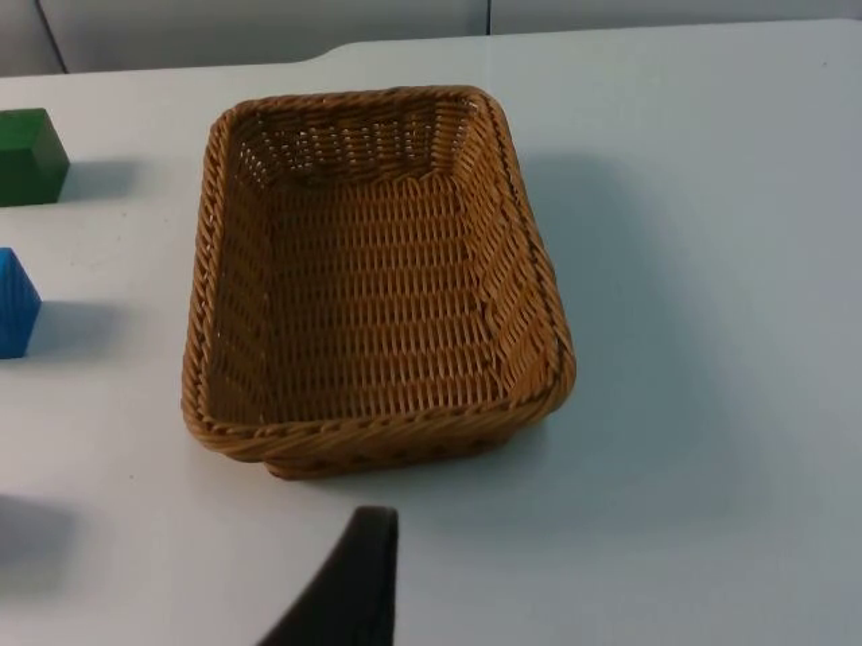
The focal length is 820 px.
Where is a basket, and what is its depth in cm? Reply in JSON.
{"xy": [222, 310], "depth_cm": 45.1}
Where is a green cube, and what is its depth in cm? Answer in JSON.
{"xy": [30, 154], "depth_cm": 57.8}
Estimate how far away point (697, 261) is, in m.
0.55
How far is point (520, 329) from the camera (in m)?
0.46
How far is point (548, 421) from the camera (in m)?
0.47
